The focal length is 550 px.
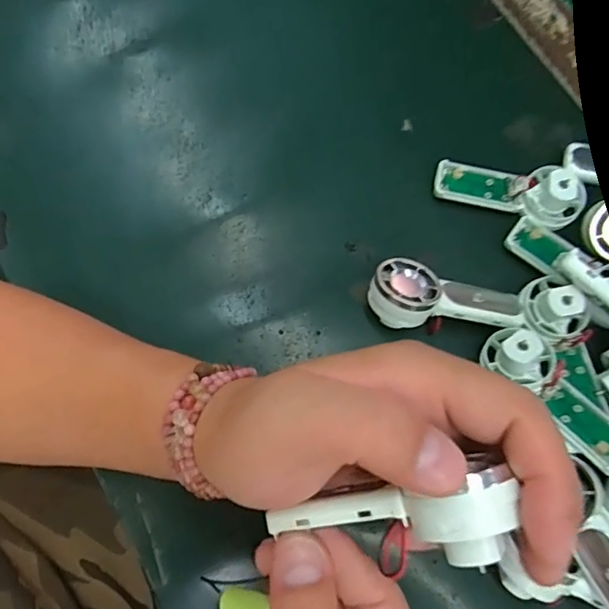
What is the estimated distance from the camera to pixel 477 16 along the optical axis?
40.9 cm

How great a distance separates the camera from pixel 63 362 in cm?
24.4

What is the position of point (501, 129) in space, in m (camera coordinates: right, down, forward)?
(0.137, -0.122, 0.382)

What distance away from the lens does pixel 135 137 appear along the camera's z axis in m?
0.373

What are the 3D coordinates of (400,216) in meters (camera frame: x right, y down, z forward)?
(0.063, -0.058, 0.360)

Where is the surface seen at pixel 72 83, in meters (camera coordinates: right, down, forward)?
(-0.165, -0.156, 0.387)

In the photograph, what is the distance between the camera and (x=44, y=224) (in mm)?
356

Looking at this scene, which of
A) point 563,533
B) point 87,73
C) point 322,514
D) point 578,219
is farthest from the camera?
point 87,73

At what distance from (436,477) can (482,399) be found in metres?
0.033

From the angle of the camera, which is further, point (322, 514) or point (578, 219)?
point (578, 219)

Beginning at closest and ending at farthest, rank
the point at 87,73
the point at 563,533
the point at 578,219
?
1. the point at 563,533
2. the point at 578,219
3. the point at 87,73

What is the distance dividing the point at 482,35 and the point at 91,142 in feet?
0.959

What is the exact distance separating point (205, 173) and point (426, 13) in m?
0.207

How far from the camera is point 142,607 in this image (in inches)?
16.86

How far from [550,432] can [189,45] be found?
1.150 feet

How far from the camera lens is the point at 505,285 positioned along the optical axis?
34.8cm

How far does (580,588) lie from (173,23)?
43.1cm

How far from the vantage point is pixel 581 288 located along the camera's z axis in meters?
0.316

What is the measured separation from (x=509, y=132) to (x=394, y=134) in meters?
0.080

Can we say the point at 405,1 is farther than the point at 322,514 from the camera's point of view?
Yes

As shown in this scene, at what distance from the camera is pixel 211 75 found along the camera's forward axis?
381 mm

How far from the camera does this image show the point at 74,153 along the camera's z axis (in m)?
0.371
